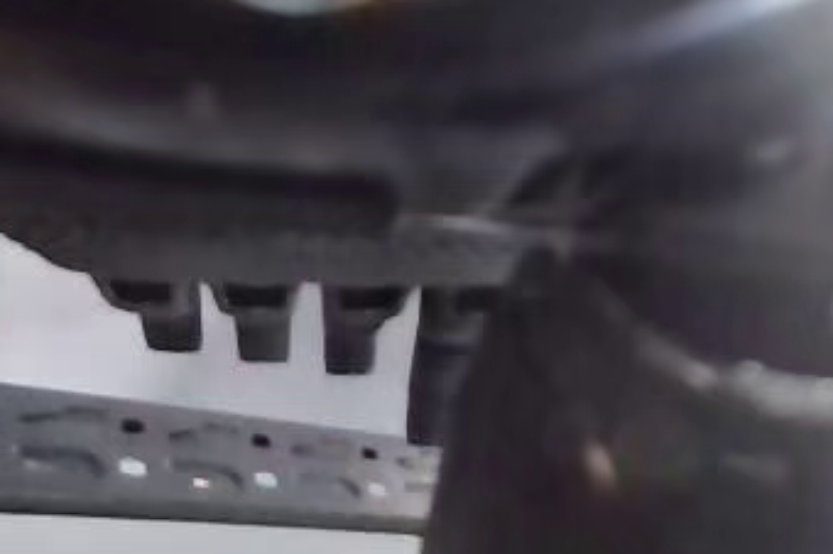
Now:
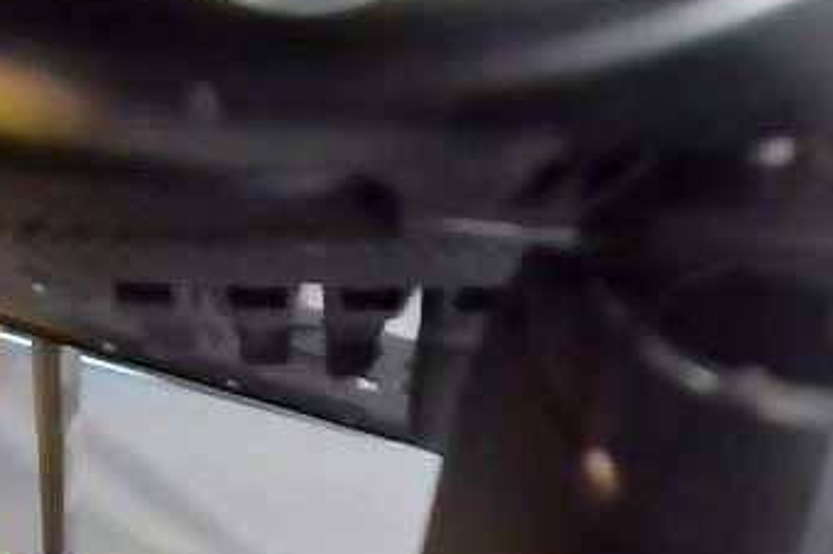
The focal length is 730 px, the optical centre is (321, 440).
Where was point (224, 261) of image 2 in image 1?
on the gripper
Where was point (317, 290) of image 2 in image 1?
on the gripper
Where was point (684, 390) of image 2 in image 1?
on the gripper
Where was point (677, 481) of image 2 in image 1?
on the gripper
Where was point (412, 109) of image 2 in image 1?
on the gripper
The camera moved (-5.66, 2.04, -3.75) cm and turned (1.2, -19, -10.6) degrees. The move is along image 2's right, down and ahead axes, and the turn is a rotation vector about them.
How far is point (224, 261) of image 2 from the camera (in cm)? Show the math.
Same point in image 1: it moves with the camera, so can't triangulate
Estimated depth ≈ 7.2 cm
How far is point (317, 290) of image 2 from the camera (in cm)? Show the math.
Same point in image 1: it moves with the camera, so can't triangulate
Estimated depth ≈ 7.9 cm
